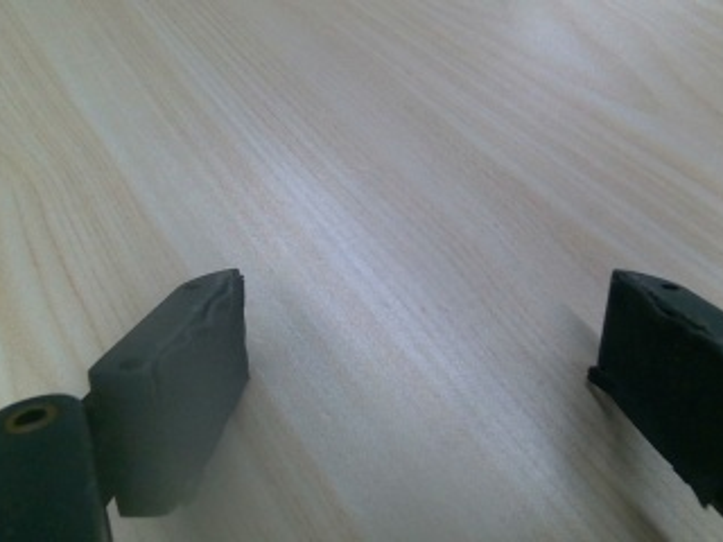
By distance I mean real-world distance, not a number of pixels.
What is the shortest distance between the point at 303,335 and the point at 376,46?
9.8 cm

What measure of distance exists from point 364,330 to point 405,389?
0.016 meters

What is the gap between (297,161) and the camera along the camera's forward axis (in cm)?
13.2

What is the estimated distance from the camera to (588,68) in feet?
0.478

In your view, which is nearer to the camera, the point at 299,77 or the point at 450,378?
the point at 450,378

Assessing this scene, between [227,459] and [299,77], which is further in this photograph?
[299,77]

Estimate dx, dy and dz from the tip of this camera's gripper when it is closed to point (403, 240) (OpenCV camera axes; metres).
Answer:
(-0.003, -0.016, 0.007)

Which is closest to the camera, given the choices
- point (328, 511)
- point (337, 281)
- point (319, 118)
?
point (328, 511)

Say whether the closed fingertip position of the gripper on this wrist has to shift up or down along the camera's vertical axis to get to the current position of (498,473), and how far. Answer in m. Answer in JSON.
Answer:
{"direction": "down", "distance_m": 0.030}

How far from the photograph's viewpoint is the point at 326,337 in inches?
4.23

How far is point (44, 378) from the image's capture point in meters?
0.106

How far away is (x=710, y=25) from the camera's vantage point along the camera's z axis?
0.505 feet

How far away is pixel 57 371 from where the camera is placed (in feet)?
0.348

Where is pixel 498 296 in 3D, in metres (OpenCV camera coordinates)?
(0.031, 0.006, 0.110)

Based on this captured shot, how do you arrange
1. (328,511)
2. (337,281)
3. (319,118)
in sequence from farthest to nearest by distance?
(319,118) → (337,281) → (328,511)

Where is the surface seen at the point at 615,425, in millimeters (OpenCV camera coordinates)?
(51, 31, 96)

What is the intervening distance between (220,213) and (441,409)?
7.2 centimetres

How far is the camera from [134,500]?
65 mm

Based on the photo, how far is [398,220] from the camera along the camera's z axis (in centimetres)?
12.2

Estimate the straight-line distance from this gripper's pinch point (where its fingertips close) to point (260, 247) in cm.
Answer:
4.1

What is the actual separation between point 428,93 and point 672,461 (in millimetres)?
111

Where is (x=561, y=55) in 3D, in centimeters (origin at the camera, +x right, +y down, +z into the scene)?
(6.2, -6.7, 14.9)

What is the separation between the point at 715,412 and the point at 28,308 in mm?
132

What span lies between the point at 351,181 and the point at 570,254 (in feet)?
0.188

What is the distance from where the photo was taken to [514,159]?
0.425ft

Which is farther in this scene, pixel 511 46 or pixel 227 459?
pixel 511 46

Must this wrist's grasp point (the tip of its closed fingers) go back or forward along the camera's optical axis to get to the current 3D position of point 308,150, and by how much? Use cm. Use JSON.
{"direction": "forward", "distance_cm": 2.1}
